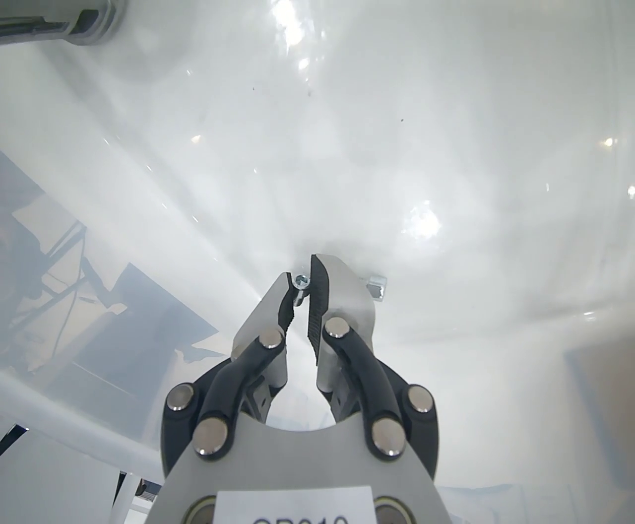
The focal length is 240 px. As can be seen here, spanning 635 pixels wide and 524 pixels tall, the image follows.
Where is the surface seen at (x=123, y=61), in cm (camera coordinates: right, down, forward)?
(-6.9, -7.2, 8.3)

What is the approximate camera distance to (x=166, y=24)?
7.2 cm

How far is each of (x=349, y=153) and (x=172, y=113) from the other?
0.230ft

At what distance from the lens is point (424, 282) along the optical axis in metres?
0.114

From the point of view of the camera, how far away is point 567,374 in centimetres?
12.2

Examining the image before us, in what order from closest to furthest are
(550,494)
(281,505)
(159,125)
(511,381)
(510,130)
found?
1. (281,505)
2. (510,130)
3. (159,125)
4. (511,381)
5. (550,494)

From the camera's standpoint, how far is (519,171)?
0.252 feet

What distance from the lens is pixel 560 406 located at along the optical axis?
0.145m

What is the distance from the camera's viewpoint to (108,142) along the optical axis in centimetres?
10.4

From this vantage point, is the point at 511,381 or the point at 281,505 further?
the point at 511,381

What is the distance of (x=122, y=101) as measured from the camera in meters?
0.092

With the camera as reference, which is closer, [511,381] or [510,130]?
[510,130]

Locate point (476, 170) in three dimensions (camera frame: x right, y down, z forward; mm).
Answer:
(57, -29, 80)

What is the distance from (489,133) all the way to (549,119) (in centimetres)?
1.7

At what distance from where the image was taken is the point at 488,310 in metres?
0.115

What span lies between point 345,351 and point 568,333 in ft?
0.380

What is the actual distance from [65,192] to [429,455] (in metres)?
0.198
